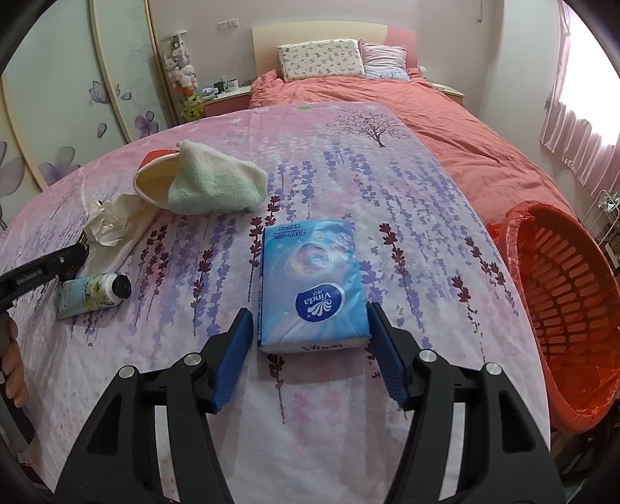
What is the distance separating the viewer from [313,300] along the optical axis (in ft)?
0.357

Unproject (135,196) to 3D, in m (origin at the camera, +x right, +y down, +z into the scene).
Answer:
(-0.145, -0.047, 0.156)

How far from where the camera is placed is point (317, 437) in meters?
0.085

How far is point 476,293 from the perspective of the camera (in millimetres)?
124

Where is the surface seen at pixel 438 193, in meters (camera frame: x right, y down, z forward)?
(0.114, -0.053, 0.186)

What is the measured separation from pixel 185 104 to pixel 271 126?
6.268ft

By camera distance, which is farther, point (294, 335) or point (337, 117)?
point (337, 117)

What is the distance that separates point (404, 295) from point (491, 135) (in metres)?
1.350

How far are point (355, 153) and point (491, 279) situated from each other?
0.175 metres

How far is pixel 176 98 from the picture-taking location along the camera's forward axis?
152.2 cm

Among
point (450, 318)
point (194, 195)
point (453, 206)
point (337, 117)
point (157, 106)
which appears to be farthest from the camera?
point (157, 106)

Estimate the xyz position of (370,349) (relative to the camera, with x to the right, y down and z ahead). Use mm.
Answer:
(31, 49, 111)

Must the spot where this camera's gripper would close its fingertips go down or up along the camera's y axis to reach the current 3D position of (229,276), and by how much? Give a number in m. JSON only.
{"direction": "up", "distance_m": 0.022}

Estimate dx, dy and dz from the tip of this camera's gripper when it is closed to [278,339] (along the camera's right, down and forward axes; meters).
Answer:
(-0.015, 0.001, -0.029)

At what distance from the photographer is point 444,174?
20.4cm

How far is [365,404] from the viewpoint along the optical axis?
0.308ft

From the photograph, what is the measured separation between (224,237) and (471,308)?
0.171m

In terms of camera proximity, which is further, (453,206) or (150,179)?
(453,206)

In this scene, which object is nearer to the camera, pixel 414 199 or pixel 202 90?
pixel 414 199

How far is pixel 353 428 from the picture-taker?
0.285 feet

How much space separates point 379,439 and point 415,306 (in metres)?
0.075

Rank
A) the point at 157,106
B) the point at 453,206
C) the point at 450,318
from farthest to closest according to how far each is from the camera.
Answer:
the point at 157,106, the point at 453,206, the point at 450,318

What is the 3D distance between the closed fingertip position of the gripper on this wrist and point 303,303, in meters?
0.025

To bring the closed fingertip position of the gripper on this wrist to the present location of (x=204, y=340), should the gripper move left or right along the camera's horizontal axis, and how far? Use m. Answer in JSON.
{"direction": "left", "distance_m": 0.059}

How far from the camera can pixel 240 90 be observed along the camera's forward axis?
153.0cm

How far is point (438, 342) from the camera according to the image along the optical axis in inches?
4.28

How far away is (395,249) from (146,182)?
0.574 ft
